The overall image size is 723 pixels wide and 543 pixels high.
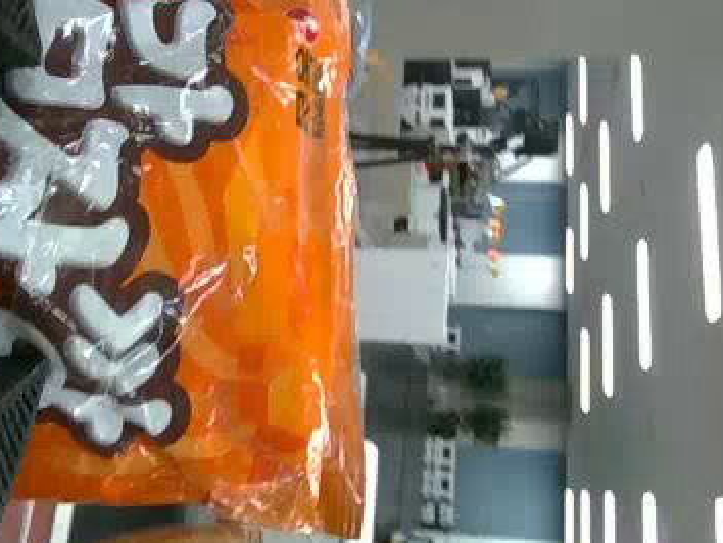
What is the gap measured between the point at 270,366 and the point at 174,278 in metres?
0.035

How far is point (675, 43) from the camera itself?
6.829 feet

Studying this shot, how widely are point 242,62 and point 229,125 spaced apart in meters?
0.017

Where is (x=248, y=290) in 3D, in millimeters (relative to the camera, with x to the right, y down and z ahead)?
(-29, 5, 207)

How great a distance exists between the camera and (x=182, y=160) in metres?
0.196

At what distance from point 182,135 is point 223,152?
0.011m

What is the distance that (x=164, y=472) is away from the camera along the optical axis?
20.7cm

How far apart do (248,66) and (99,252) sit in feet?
0.198

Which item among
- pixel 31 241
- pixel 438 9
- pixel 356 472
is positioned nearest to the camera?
pixel 31 241

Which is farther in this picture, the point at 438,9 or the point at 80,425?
the point at 438,9

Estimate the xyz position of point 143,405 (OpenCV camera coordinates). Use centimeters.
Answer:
(-5.4, 3.3, 19.9)

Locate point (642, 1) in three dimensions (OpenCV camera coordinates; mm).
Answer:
(691, -669, 1951)

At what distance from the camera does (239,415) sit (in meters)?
0.212

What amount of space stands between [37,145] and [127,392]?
6.3 cm

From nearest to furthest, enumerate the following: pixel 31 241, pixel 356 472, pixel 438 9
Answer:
pixel 31 241 < pixel 356 472 < pixel 438 9

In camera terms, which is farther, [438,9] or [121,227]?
[438,9]

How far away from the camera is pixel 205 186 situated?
0.651 ft

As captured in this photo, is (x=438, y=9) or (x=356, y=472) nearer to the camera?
(x=356, y=472)

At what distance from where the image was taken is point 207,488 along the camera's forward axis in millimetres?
214

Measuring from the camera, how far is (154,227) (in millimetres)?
194

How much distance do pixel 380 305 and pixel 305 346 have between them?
180.22 inches

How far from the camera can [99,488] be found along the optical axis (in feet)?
0.664

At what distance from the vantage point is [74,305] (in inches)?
7.29
